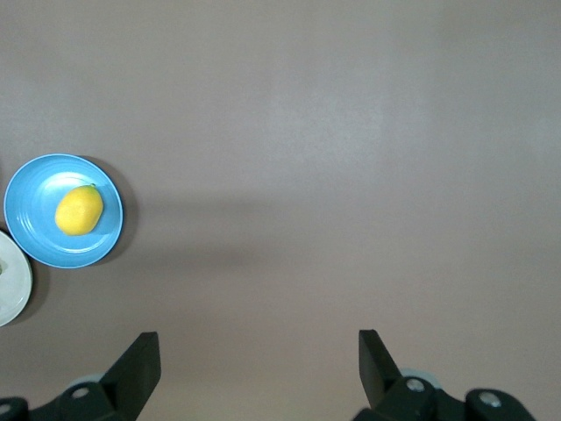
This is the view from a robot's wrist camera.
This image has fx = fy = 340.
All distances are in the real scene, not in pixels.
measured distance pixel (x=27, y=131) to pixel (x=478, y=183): 31.7 in.
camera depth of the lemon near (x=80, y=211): 21.4 in.
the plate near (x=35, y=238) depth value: 23.1 in.
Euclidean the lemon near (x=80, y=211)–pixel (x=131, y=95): 8.5 in.
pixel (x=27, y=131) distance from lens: 23.0 in.
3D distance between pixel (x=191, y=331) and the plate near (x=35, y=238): 12.6 in.
